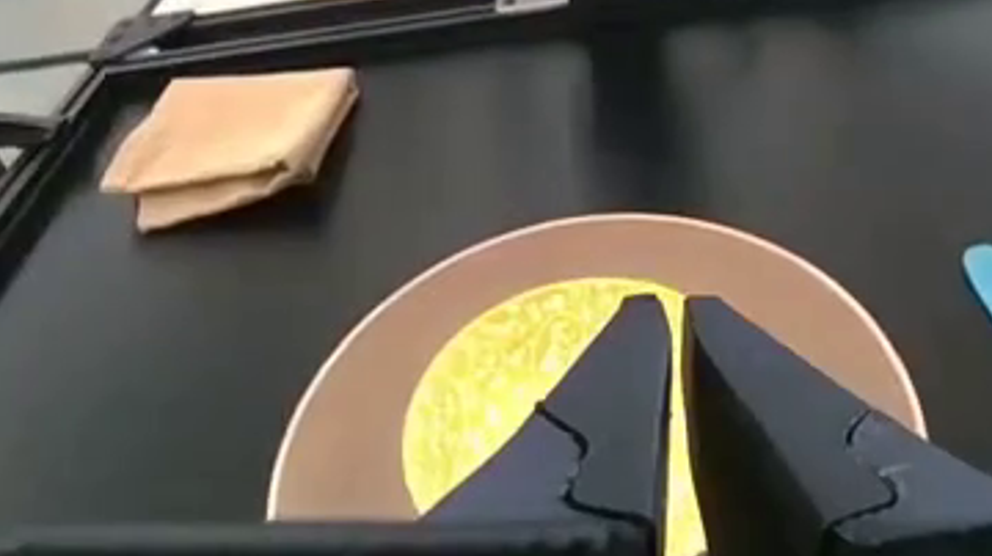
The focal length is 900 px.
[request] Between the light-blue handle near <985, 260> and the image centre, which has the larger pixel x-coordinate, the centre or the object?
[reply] the object
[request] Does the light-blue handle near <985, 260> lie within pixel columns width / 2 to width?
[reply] yes
